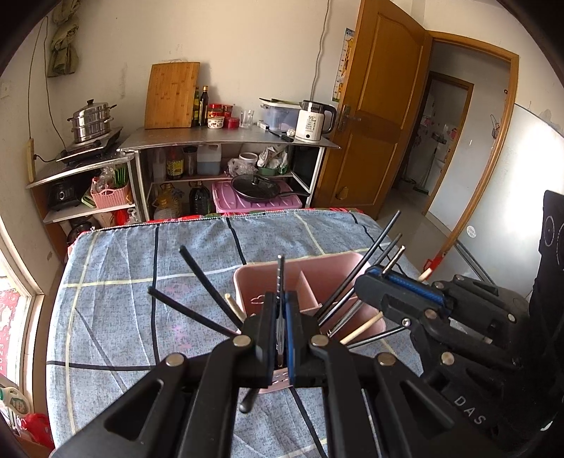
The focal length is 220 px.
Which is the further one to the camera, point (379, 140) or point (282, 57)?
point (379, 140)

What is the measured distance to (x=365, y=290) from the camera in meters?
0.118

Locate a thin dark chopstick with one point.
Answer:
(280, 271)

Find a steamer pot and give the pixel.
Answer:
(91, 120)

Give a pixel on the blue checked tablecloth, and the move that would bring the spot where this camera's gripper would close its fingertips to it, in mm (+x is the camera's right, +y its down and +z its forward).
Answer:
[116,299], offset (-263, 58, 140)

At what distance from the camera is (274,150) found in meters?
1.268

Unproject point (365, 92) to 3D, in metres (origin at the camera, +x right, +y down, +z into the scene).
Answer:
(0.558, -0.962, 1.065)

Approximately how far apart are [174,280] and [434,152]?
4327mm

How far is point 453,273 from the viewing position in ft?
2.646

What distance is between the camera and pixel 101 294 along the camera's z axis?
26.7cm

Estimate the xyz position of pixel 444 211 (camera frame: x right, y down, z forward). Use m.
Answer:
(2.152, -0.397, 2.188)

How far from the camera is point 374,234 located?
530 millimetres

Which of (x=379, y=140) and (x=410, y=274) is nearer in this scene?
(x=410, y=274)

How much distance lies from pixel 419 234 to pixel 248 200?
194.5 cm

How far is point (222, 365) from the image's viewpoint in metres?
0.065

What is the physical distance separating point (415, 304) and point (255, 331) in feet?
0.275

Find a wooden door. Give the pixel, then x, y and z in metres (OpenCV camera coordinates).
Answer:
(377,116), at (0.691, -0.879, 1.214)

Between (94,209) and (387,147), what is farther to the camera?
(387,147)

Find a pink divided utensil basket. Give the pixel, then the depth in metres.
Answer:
(328, 269), 0.242 metres

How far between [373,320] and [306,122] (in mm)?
1134

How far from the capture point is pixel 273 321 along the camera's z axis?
3.69 inches

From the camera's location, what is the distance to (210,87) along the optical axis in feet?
3.489
